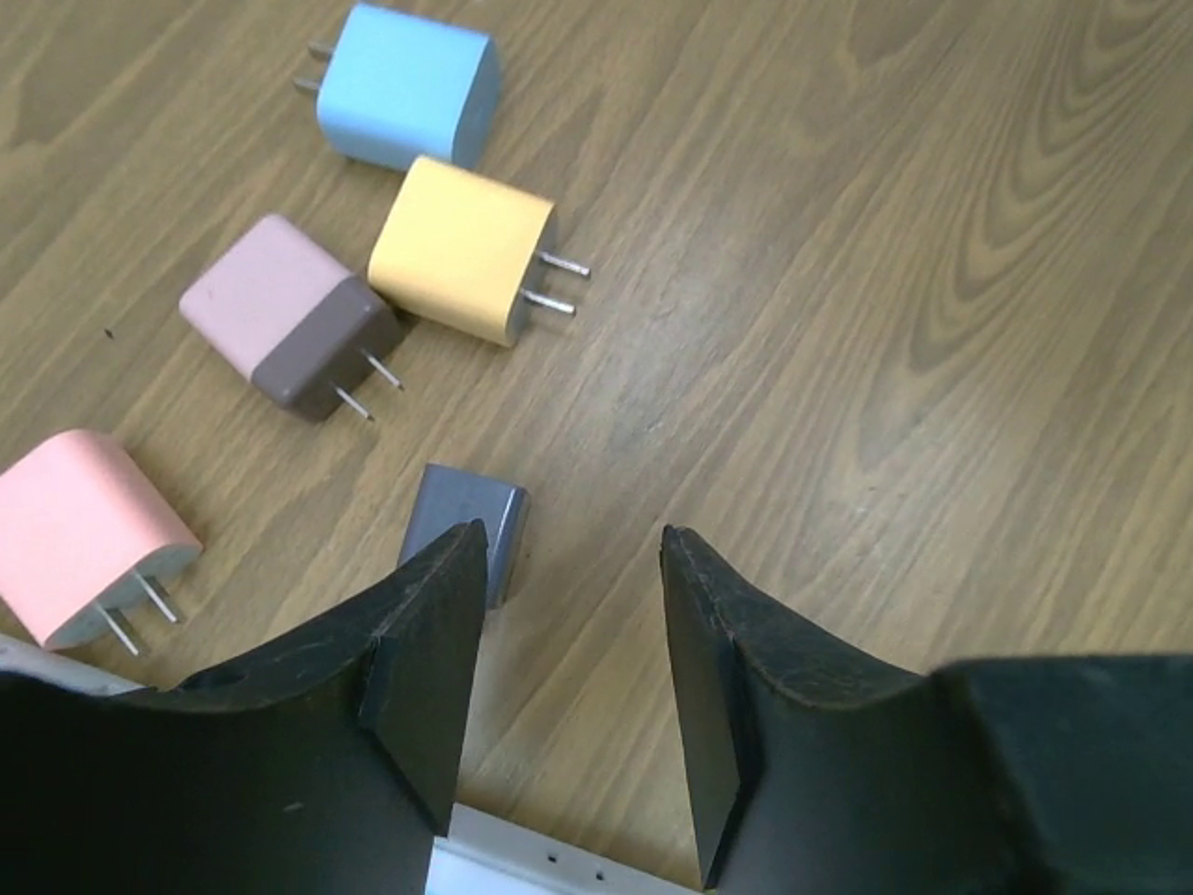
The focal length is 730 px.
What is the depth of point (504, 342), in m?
0.213
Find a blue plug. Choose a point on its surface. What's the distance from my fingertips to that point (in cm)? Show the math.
Where the fingertips would meet: at (572, 537), depth ~ 14.9 cm
Blue plug: at (407, 92), depth ~ 20.8 cm
Forward = object depth - fingertip depth = 20.8 - 14.9 = 5.9 cm
Right of the fingertips ~ -5.0 cm
Down from the fingertips ~ -12.1 cm
Straight-line distance = sqrt(forward**2 + right**2 + down**2) = sqrt(5.9**2 + (-5.0)**2 + (-12.1)**2) = 14.4 cm
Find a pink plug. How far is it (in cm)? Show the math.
Pixel: (94, 536)
Edges: (16, 465), (128, 604)
Size in the image = sqrt((128 - 16)**2 + (604 - 465)**2) = 179 px
True size ~ 4.6 cm
Distance from the camera = focal length * true size / size in the image = 730 * 4.6 / 179 = 18.8 cm
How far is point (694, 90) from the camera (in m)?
0.241
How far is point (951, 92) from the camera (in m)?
0.244
